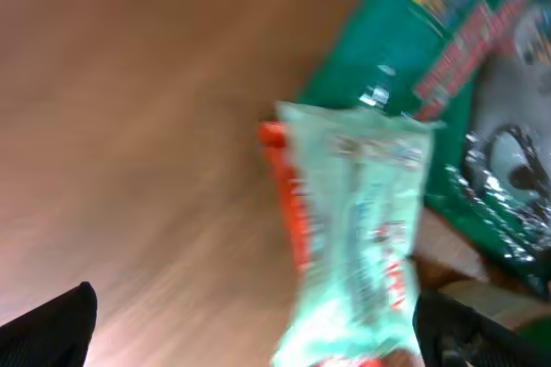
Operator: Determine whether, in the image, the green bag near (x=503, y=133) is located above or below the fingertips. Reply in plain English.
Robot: In the image, the green bag near (x=503, y=133) is above the fingertips.
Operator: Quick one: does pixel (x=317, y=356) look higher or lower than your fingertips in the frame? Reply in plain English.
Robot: Pixel (x=317, y=356) is lower in the frame.
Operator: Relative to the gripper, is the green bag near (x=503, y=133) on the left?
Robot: No
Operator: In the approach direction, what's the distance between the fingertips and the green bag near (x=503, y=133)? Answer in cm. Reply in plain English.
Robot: Ignoring sideways offset, the green bag near (x=503, y=133) is ahead of the fingertips along the tool axis by 11.7 cm.
